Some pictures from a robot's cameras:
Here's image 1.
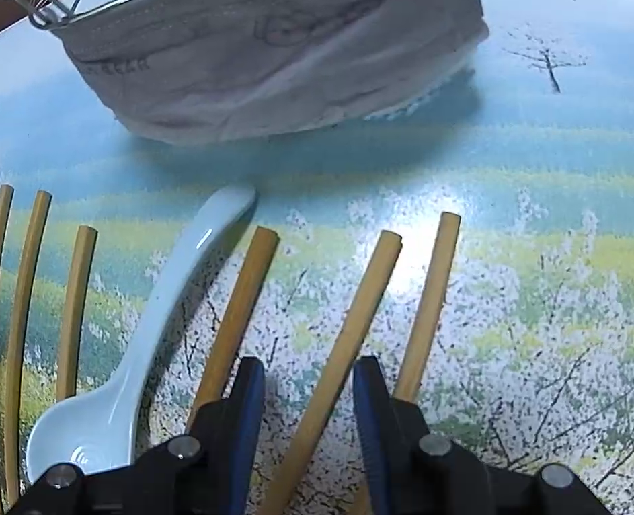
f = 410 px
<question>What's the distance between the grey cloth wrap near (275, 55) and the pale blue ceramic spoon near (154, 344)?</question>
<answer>approximately 10.4 centimeters</answer>
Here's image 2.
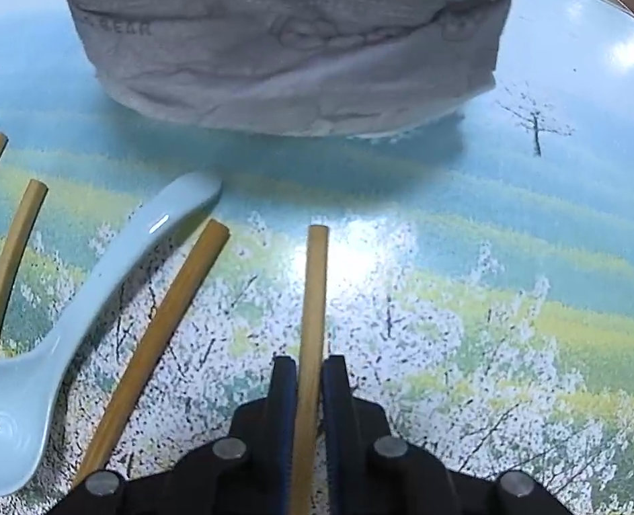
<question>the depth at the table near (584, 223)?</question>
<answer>approximately 14.1 centimeters</answer>
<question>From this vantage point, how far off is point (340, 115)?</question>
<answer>approximately 11.6 centimeters</answer>
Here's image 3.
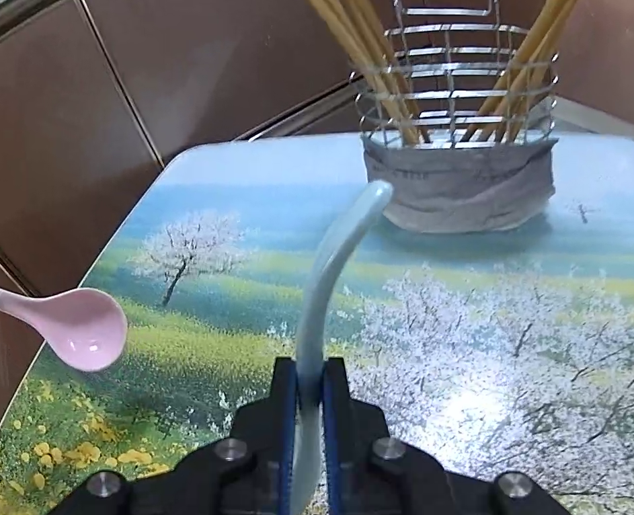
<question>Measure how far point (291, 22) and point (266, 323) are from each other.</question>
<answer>approximately 45.5 centimeters</answer>
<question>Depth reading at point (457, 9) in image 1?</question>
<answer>approximately 9.5 centimeters</answer>
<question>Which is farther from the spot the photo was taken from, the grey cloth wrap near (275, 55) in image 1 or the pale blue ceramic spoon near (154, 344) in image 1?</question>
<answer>the pale blue ceramic spoon</answer>
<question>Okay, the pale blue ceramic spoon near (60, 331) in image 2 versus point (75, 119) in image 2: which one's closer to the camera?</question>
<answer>the pale blue ceramic spoon near (60, 331) in image 2</answer>
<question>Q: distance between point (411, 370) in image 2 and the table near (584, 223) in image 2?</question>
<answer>approximately 9.3 centimeters</answer>
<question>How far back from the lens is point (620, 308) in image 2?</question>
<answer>approximately 13.2 centimeters</answer>
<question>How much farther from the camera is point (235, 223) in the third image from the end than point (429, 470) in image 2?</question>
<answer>8.3 centimeters</answer>
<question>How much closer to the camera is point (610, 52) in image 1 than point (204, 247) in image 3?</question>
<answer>24.5 centimeters</answer>
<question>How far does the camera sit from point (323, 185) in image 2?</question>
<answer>approximately 14.4 centimeters</answer>
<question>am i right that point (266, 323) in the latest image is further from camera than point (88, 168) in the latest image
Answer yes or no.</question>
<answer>no</answer>
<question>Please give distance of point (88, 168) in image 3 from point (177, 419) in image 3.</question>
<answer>approximately 36.5 centimeters</answer>
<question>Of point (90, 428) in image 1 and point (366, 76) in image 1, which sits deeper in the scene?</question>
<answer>point (90, 428) in image 1</answer>
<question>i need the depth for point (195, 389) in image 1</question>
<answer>approximately 14.0 centimeters</answer>
